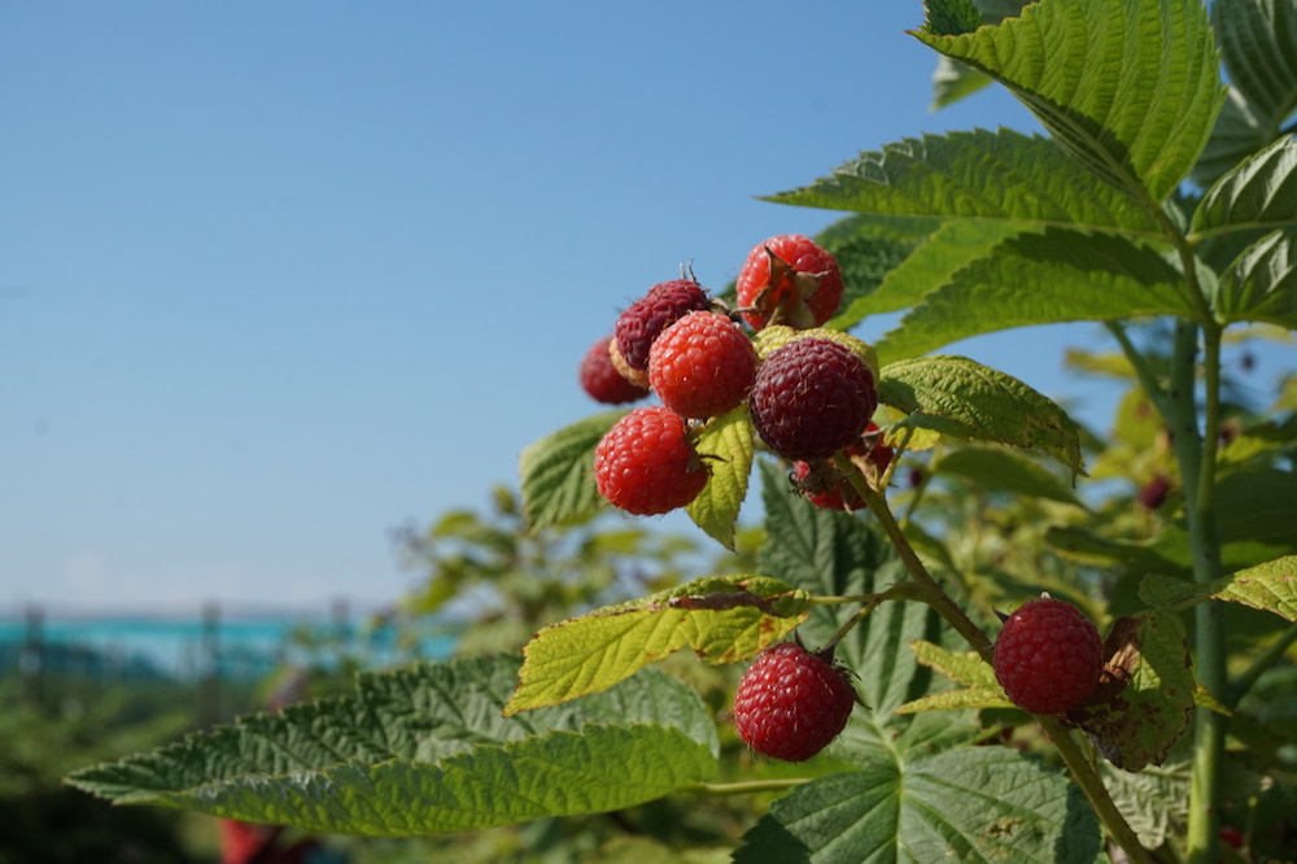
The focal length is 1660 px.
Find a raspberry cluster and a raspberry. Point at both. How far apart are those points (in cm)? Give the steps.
Raspberry cluster: pixel (730, 375), depth ≈ 25.0 cm
Raspberry: pixel (812, 398), depth ≈ 23.1 cm
Difference across the image ≈ 1.1 cm
Depth difference = 25.0 − 23.1 = 1.9 cm
Total distance = √(difference across the image² + depth difference²) = √(1.1² + 1.9²) = 2.2 cm
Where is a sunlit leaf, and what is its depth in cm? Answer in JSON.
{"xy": [655, 636], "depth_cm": 25.7}
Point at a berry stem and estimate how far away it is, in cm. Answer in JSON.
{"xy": [913, 562], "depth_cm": 24.8}
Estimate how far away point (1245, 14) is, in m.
0.348
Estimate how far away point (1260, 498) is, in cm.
32.7
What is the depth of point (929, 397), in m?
0.243
